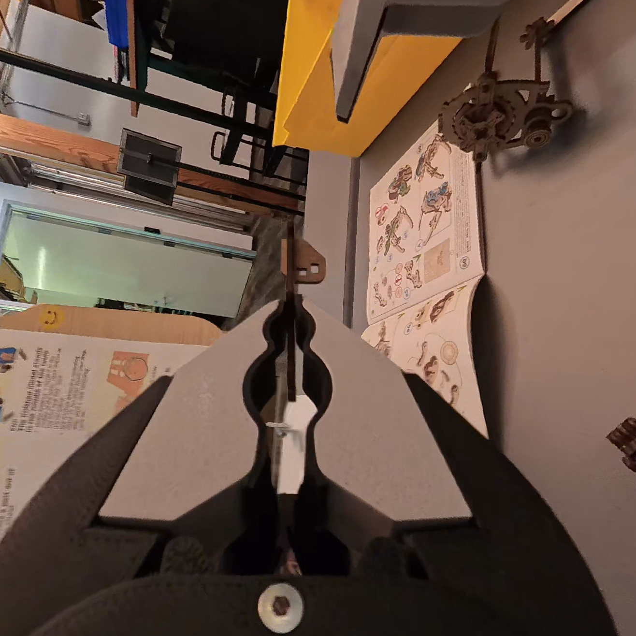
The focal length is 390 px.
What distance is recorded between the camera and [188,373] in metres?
0.094

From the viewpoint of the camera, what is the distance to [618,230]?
0.193 metres

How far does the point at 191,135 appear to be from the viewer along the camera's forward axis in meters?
4.741

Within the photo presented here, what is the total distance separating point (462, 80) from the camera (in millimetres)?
321

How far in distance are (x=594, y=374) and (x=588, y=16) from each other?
19.3 centimetres

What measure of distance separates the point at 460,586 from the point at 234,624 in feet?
0.105

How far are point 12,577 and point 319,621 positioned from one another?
0.148 ft

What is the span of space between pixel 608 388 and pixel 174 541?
195mm

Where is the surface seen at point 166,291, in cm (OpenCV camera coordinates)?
(-181.8, -27.1, 451.0)

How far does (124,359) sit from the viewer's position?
359 mm

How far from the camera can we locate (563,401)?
0.651ft

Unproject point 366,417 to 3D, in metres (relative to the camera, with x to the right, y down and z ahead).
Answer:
(0.010, 0.022, 0.083)

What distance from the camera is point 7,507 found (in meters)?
0.314

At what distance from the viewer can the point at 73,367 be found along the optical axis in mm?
352

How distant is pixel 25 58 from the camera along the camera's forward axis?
58.91 inches

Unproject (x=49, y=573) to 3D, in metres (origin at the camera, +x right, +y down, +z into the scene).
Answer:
(-0.040, 0.038, 0.053)
